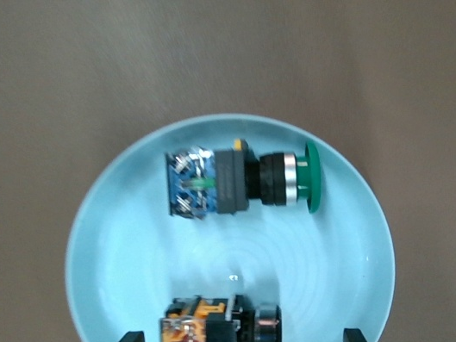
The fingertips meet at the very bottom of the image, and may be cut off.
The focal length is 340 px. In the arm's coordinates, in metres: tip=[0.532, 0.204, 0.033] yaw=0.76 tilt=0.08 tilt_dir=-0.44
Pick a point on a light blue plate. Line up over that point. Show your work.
Light blue plate: pixel (334, 267)
Going straight down, the gripper lands at: (248, 309)
Offset right in the image ≈ 0.054 m
Offset up in the image ≈ 0.018 m
Image right, in the arm's axes = (cos(yaw), sin(yaw)) = (cos(0.76), sin(0.76)) = (0.725, 0.689)
Image up, in the arm's axes = (-sin(yaw), cos(yaw)) = (-0.689, 0.725)
Move = offset right × image right + offset up × image up = 0.054 × (0.725, 0.689) + 0.018 × (-0.689, 0.725) = (0.027, 0.050) m
Goal = tip + move = (0.532, 0.204) + (0.027, 0.050) = (0.559, 0.254) m
Distance to move = √(0.027² + 0.050²) = 0.057 m
Lined up before the move (within 0.02 m)? 0.057 ≥ 0.02, so no
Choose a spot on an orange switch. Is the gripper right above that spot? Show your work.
Orange switch: pixel (218, 336)
Going straight down, the gripper lands at: (248, 309)
Offset right in the image ≈ -0.016 m
Offset up in the image ≈ -0.010 m
Image right, in the arm's axes = (cos(yaw), sin(yaw)) = (cos(0.76), sin(0.76)) = (0.725, 0.689)
Image up, in the arm's axes = (-sin(yaw), cos(yaw)) = (-0.689, 0.725)
Move = offset right × image right + offset up × image up = -0.016 × (0.725, 0.689) + (-0.010) × (-0.689, 0.725) = (-0.005, -0.018) m
Goal = tip + move = (0.532, 0.204) + (-0.005, -0.018) = (0.527, 0.186) m
Distance to move = √((-0.005)² + (-0.018)²) = 0.019 m
Lined up (within 0.02 m)? 0.019 < 0.02, so yes
